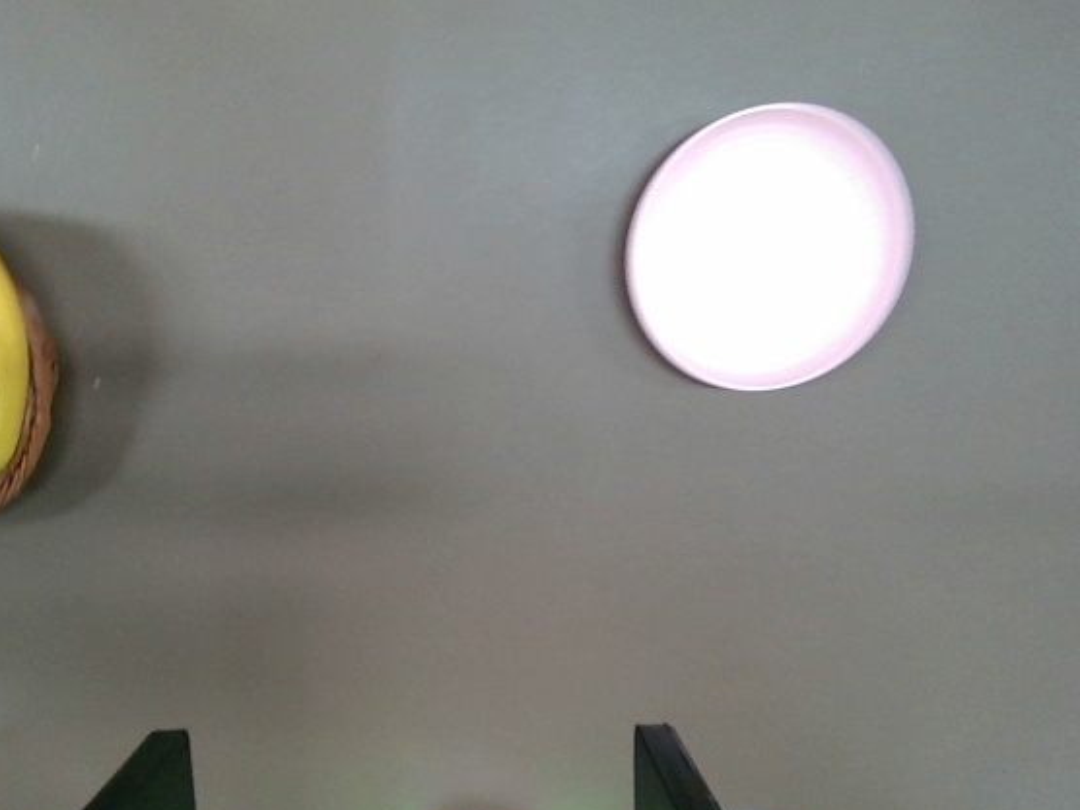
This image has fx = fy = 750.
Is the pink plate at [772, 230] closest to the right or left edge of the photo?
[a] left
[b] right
[b]
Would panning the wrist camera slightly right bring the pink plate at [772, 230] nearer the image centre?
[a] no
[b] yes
[b]
